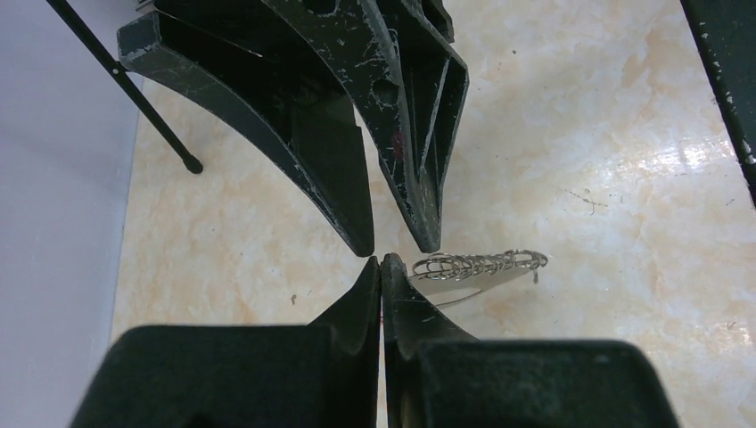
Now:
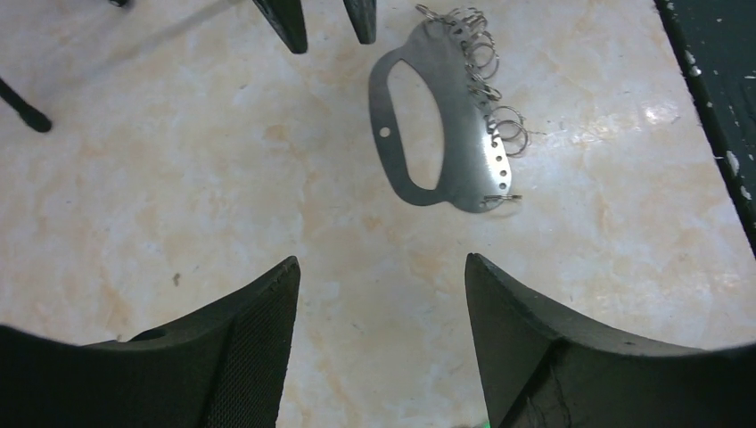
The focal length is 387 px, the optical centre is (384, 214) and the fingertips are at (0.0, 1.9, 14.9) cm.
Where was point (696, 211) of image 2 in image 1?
[746, 285]
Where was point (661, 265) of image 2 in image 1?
[710, 330]
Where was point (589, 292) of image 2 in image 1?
[641, 346]
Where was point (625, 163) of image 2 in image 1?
[679, 237]
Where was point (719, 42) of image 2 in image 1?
out of view
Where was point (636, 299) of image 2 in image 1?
[684, 357]
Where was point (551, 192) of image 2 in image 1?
[609, 256]
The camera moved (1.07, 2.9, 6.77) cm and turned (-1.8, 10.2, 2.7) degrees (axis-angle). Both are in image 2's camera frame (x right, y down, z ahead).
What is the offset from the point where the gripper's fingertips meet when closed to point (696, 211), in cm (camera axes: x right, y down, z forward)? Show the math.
In image 1: (746, 285)
Lens distortion: small
Without the rotation = (746, 285) rotated by (1.8, -10.2, -2.7) degrees = (635, 251)
Parallax in x = 635 − 696 = -61 px
Pixels from centre = 635 − 384 = 251 px
Depth = (focal length × move right − pixels from centre × move ahead) ÷ parallax = (387 × 1.07 − 251 × 6.77) ÷ (-61) = (414.09 − 1699.27) ÷ (-61) = -1285.18 ÷ (-61) = 21.1 cm
Right of the camera ≈ 17.3 cm
Down from the camera ≈ -0.1 cm
Offset = (right, down, depth) − fingertips = (17.3, -0.1, 21.1) − (0.0, 1.9, 14.9) = (17.3, -2.0, 6.2) cm
Between the fingers? no
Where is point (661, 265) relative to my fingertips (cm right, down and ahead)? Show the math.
In image 1: (710, 330)
Lens distortion: small
Without the rotation = (710, 330) rotated by (1.8, -10.2, -2.7) degrees = (609, 292)
Parallax in x = 609 − 661 = -52 px
Pixels from centre = 609 − 384 = 225 px
Depth = (focal length × move right − pixels from centre × move ahead) ÷ parallax = (387 × 1.07 − 225 × 6.77) ÷ (-52) = (414.09 − 1523.25) ÷ (-52) = -1109.16 ÷ (-52) = 21.3 cm
Right of the camera ≈ 15.5 cm
Down from the camera ≈ 2.9 cm
Offset = (right, down, depth) − fingertips = (15.5, 2.9, 21.3) − (0.0, 1.9, 14.9) = (15.5, 1.0, 6.4) cm
Between the fingers? no
